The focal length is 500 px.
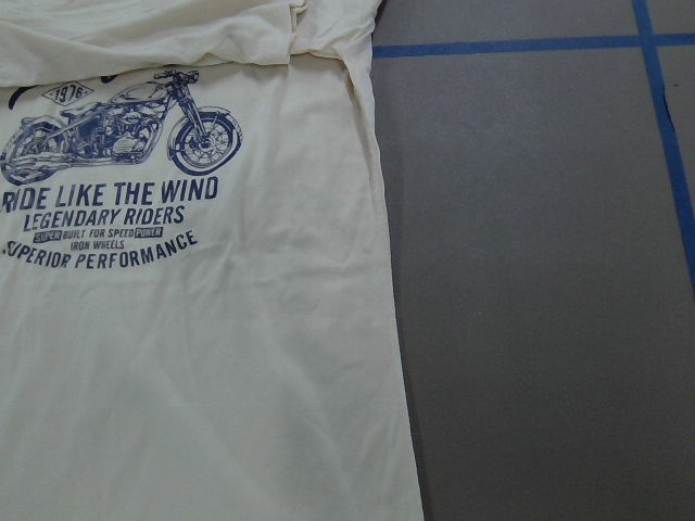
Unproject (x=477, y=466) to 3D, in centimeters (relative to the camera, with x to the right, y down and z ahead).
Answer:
(6.9, 11.1, 26.9)

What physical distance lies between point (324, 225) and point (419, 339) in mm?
93

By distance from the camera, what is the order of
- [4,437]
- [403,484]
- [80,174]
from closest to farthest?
[403,484] < [4,437] < [80,174]

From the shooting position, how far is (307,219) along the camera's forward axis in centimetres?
32.3

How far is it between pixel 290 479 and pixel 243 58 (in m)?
0.28

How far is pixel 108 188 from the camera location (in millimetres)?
339

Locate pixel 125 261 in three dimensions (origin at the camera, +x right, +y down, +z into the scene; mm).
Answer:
(-142, 1, 319)

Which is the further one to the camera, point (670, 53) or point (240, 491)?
point (670, 53)

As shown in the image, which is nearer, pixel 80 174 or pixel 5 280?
pixel 5 280

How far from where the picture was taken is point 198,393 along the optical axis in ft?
0.95

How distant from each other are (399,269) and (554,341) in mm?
98

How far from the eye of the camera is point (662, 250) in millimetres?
300

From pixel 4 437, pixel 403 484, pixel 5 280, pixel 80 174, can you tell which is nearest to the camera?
pixel 403 484

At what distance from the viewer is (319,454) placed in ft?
0.90

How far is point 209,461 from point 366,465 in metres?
0.09

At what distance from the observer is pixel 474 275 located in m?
0.30

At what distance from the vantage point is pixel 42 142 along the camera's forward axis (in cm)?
35.2

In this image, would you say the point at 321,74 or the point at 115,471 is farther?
the point at 321,74

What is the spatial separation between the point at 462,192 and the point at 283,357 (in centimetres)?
15.2

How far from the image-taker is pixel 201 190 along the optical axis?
1.087ft

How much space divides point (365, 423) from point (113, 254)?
190 millimetres

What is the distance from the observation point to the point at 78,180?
1.119ft

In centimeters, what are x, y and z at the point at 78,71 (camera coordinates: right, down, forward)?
(-19.7, -13.7, 36.6)
